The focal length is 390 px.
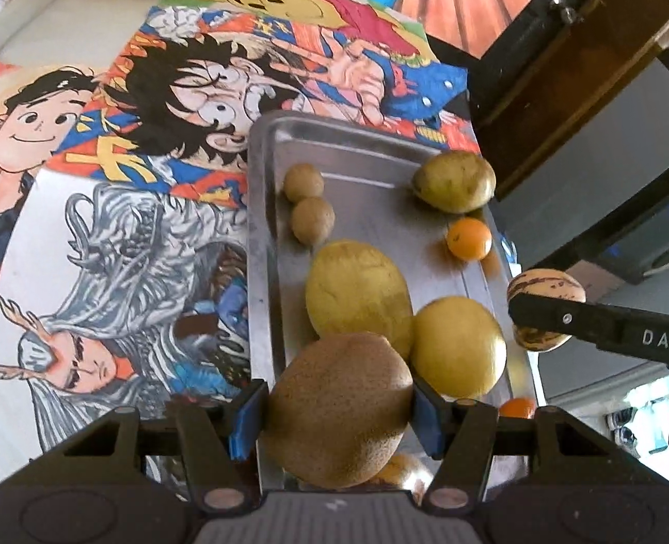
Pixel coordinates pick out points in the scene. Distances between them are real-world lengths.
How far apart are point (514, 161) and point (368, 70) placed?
69.4 centimetres

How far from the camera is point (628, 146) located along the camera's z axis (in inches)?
22.58

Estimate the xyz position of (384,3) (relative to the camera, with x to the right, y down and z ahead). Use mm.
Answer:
(112, -619, 716)

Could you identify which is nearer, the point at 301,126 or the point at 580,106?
the point at 301,126

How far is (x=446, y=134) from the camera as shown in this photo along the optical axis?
37.2 cm

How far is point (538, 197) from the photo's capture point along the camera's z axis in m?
0.82

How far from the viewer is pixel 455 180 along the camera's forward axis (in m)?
0.27

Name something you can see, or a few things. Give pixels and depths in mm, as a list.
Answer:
- green-brown mango [455, 181]: 268 mm
- cartoon-printed cloth [127, 256]: 183 mm
- brown kiwi [340, 408]: 117 mm
- steel tray [334, 142]: 292 mm

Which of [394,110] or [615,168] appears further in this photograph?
[615,168]

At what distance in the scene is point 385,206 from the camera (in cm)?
28.3

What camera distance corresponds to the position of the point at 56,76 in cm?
22.3

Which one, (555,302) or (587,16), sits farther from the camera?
(587,16)

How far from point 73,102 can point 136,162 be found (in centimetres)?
9.4

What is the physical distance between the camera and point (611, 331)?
14.0 centimetres

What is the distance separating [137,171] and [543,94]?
0.98 metres

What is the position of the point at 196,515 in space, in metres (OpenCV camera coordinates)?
(-0.024, 0.041, 0.052)

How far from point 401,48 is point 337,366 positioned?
1.591 feet

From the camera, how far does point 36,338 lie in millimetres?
143
